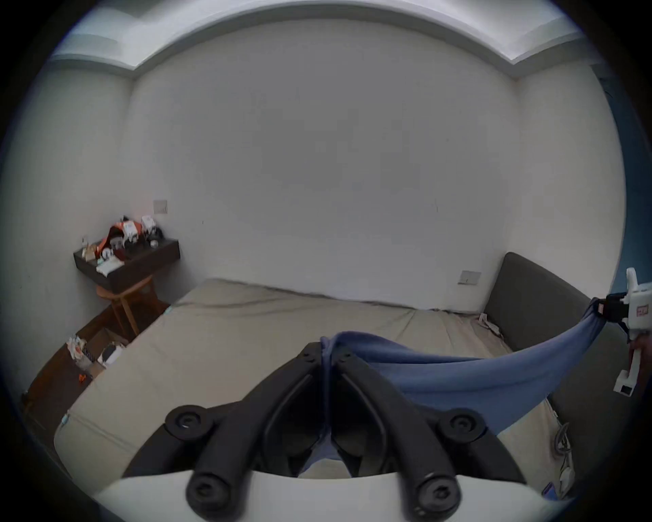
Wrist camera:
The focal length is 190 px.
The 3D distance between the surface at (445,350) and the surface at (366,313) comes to 0.471 m.
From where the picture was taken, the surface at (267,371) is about 0.605 m away.
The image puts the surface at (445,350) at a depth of 0.767 m.
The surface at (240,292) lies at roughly 1.060 m from the camera.
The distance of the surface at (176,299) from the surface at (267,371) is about 1.287 m.
